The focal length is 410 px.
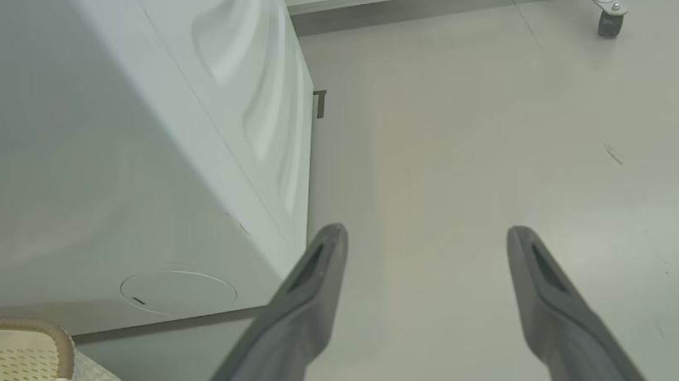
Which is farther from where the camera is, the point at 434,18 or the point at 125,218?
the point at 434,18

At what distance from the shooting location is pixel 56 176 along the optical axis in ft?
1.050

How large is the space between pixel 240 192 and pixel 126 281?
0.526 feet

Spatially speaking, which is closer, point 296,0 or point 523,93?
point 523,93

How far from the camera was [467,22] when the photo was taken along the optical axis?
900 millimetres

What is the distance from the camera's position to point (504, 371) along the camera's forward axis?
1.337 feet

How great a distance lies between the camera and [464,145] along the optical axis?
64.7 cm

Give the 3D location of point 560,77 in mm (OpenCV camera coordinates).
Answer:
(413, -213, 711)

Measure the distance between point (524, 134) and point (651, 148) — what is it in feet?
0.639

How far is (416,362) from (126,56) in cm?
38.5

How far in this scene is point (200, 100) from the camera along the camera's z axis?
340 millimetres

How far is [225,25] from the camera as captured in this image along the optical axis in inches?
16.04

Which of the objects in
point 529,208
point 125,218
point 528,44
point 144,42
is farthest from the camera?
point 528,44

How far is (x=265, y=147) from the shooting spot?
1.535ft

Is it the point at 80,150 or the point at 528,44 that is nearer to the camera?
the point at 80,150

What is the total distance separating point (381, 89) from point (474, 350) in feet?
1.715

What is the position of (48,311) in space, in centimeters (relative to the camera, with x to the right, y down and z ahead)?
(-31.1, 13.1, 48.0)

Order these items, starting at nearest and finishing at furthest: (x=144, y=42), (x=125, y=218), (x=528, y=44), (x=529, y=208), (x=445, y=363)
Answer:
(x=144, y=42) → (x=125, y=218) → (x=445, y=363) → (x=529, y=208) → (x=528, y=44)

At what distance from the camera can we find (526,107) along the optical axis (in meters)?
0.676

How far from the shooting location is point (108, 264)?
41.2cm

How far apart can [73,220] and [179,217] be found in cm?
8.1

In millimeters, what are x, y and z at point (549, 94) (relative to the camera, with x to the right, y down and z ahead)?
(377, -174, 687)

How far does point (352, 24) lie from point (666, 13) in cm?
71.0
